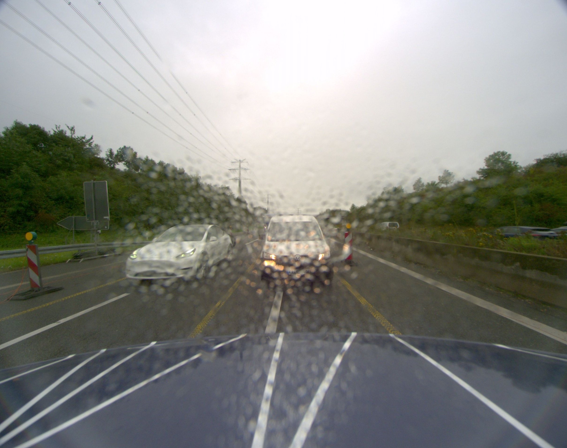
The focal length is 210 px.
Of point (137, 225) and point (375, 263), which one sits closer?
point (375, 263)

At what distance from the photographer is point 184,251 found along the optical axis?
5.89 m

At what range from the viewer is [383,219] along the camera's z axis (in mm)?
70504

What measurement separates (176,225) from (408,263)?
34973 millimetres

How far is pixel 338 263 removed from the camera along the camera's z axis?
799cm

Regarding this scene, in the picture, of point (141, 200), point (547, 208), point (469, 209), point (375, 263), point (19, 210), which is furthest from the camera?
point (469, 209)

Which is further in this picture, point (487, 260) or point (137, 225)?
point (137, 225)

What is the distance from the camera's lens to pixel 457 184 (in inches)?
2343

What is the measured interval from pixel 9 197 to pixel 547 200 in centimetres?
7590

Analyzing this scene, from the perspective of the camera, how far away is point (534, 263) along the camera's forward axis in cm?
459

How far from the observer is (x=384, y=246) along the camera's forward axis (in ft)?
34.8

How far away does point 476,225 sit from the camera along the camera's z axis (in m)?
43.4

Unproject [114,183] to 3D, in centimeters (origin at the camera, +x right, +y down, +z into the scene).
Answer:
(-2281, -543, 2863)

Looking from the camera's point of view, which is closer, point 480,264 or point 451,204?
point 480,264

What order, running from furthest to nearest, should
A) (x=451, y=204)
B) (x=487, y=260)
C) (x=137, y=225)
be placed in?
(x=451, y=204)
(x=137, y=225)
(x=487, y=260)

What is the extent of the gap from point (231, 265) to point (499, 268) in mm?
8018

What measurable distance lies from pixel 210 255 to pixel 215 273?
43.5 inches

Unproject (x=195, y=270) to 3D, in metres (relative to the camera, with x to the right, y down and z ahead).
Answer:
(-2.30, 1.20, 5.52)

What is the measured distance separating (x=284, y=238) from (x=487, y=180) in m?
64.6

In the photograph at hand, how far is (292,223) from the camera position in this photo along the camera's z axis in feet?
21.1

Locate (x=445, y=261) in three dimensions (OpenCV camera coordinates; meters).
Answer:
(4.69, 1.09, 6.25)

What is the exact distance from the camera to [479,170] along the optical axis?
2260 inches

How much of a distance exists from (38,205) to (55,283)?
25.5 m
